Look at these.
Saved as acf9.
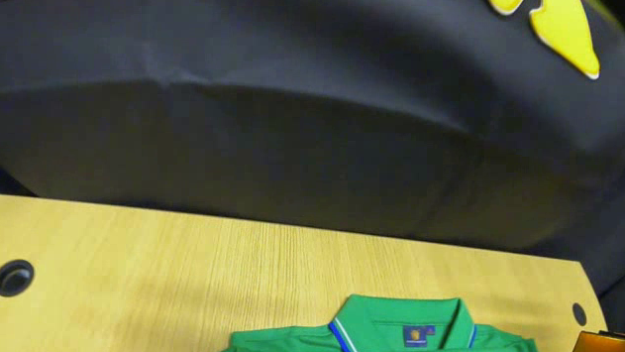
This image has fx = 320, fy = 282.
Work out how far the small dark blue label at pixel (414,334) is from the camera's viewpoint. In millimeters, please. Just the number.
272

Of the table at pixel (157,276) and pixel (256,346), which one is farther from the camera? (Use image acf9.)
table at pixel (157,276)

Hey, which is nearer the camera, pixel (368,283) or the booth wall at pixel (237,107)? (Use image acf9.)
booth wall at pixel (237,107)

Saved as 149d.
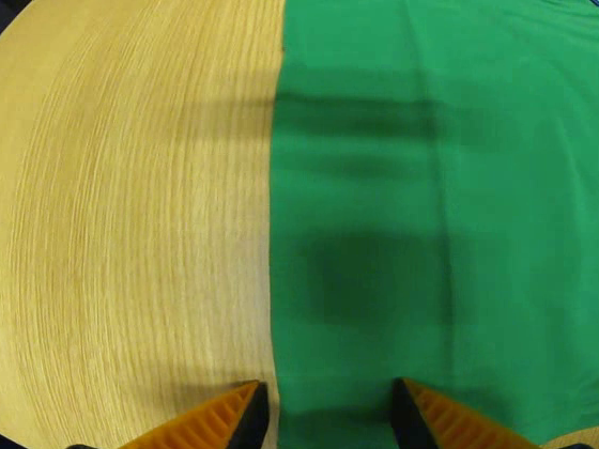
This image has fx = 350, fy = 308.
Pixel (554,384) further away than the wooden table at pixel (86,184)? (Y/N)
N.

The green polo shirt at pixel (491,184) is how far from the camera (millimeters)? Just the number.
141

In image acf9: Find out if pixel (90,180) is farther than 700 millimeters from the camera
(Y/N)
N.

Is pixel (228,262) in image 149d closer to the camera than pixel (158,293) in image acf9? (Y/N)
Y.

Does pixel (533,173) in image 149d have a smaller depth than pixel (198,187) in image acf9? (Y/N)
Y.

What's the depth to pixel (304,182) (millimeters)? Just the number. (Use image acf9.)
344

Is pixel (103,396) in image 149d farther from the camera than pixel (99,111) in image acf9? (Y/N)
N.

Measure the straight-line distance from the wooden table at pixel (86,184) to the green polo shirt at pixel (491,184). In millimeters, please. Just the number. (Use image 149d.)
204

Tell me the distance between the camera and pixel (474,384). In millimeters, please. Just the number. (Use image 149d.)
124

